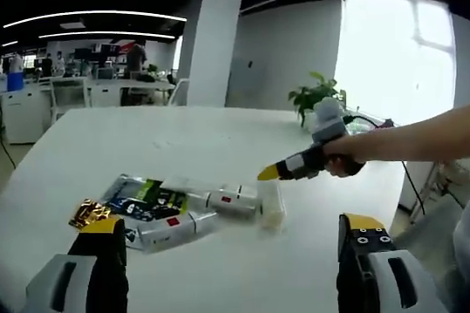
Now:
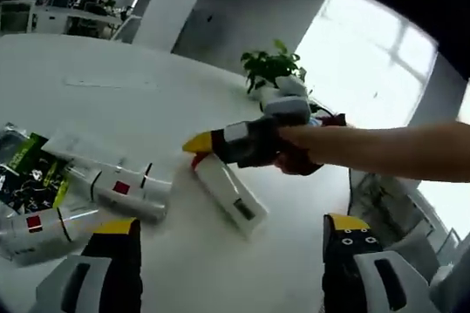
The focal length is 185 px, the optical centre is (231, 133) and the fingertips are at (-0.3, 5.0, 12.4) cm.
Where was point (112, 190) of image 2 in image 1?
[221, 201]
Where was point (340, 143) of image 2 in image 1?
[372, 144]
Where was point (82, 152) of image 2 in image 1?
[194, 185]
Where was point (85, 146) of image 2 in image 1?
[195, 182]
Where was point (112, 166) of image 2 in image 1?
[217, 189]
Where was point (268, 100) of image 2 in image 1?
[314, 130]
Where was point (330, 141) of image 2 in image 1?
[364, 145]
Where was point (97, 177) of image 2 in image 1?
[209, 196]
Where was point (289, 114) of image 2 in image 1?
[330, 137]
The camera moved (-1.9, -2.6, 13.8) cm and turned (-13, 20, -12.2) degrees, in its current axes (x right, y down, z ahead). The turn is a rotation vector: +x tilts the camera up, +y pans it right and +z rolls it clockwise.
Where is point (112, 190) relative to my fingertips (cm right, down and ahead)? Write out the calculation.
Same point in image 1: (221, 201)
Lens distortion: too large to triangulate
Depth by eye ≈ 14.9 cm
Right of the camera ≈ -11.8 cm
Down from the camera ≈ 5.7 cm
From the fingertips = (right, down, depth) − fingertips = (-11.8, 5.7, 14.9) − (-0.3, 5.0, 12.4) = (-11.5, 0.7, 2.5) cm
Would closing now pinch that exact spot? no
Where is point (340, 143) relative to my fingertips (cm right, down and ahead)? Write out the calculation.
Same point in image 1: (372, 144)
Lens distortion: too large to triangulate
Depth by eye ≈ 20.3 cm
Right of the camera ≈ 13.6 cm
Down from the camera ≈ 1.3 cm
From the fingertips = (right, down, depth) − fingertips = (13.6, 1.3, 20.3) − (-0.3, 5.0, 12.4) = (13.9, -3.7, 7.9) cm
Would closing now pinch that exact spot? no
